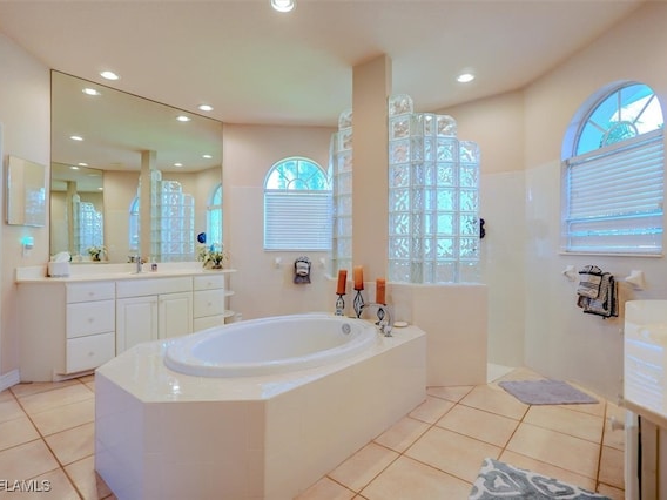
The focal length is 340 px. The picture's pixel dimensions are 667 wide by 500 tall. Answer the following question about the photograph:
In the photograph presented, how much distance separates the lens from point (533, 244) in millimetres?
2908

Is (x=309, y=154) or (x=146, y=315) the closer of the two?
(x=146, y=315)

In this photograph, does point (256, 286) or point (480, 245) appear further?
point (256, 286)

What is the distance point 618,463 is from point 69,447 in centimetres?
280

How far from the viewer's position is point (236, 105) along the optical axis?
348 centimetres

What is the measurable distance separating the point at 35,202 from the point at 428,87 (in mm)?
3407

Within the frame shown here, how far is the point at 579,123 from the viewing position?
2554 mm

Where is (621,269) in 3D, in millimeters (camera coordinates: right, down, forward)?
(1903, 127, 2148)

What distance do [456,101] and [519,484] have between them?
124 inches

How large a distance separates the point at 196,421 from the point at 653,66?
3.11m

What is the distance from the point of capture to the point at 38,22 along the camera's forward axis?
7.44ft

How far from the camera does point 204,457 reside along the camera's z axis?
129 cm

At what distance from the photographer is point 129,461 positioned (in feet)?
4.45

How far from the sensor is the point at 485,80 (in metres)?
2.89

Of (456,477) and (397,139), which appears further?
(397,139)

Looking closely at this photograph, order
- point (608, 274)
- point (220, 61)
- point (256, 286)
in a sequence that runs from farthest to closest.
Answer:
point (256, 286) > point (220, 61) > point (608, 274)

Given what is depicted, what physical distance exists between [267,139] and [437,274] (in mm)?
2675

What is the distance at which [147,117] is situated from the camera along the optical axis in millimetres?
3521

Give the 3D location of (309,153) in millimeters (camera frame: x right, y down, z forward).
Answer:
(-286, -1181, 4111)

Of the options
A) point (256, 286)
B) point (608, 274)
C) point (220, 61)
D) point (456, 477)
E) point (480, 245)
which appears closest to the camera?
point (456, 477)

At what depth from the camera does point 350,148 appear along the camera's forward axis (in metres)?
2.82

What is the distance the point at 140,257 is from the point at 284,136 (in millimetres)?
2088

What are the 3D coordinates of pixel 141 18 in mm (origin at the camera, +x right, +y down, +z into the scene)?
(-1215, -1474, 2182)
